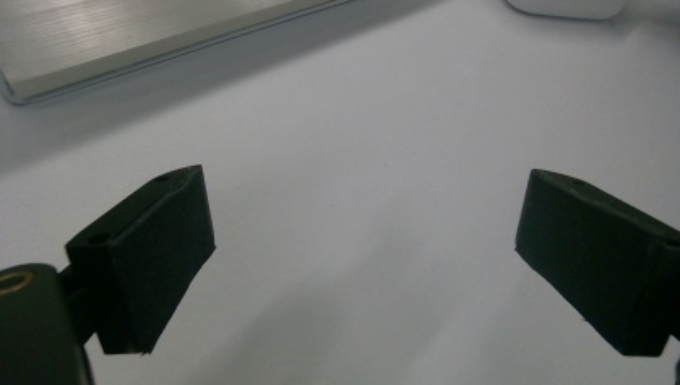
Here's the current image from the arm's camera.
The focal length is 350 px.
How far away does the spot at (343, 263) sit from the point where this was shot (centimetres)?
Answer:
I'd say 15.2 cm.
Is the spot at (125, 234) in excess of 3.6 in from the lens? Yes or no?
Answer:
No
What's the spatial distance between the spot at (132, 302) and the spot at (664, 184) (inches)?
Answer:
That's roughly 10.9 in.
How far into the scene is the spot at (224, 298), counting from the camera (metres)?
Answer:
0.136 m.
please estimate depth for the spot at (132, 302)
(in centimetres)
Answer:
It's roughly 6.5 cm from the lens.
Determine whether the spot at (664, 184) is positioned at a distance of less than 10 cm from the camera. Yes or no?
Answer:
No
